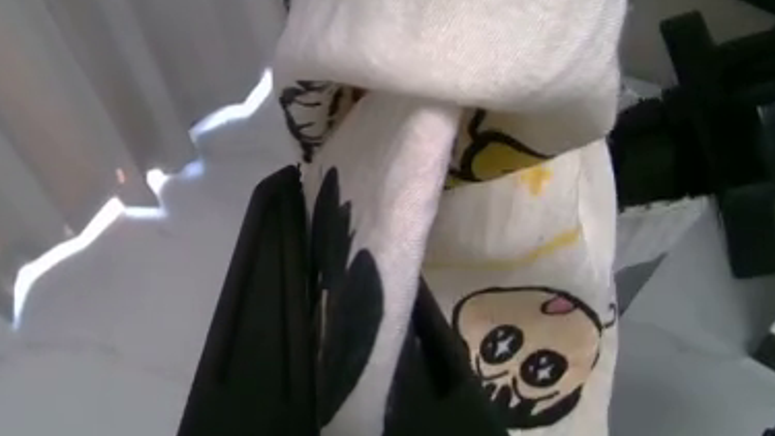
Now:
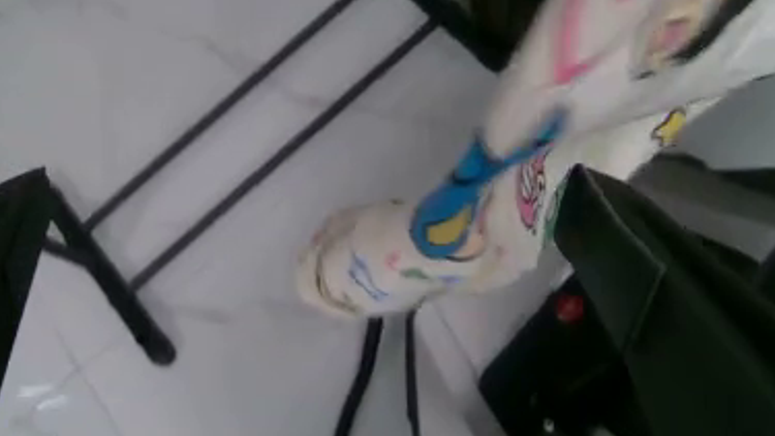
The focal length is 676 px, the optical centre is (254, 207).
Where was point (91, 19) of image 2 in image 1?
[90, 368]
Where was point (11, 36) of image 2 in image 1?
[14, 386]
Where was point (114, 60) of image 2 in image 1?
[111, 406]
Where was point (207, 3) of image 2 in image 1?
[195, 348]
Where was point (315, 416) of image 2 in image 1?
out of view
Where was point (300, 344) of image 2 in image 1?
out of view
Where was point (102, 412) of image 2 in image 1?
out of view
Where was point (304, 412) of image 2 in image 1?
out of view
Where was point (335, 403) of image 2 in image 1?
out of view
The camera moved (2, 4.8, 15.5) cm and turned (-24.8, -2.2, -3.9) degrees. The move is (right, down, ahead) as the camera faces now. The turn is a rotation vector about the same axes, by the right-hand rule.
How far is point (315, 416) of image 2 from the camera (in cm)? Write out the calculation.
In image 1: out of view, so can't triangulate
Estimated depth ≈ 99.5 cm
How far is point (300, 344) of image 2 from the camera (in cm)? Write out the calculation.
In image 1: out of view, so can't triangulate
Estimated depth ≈ 103.0 cm
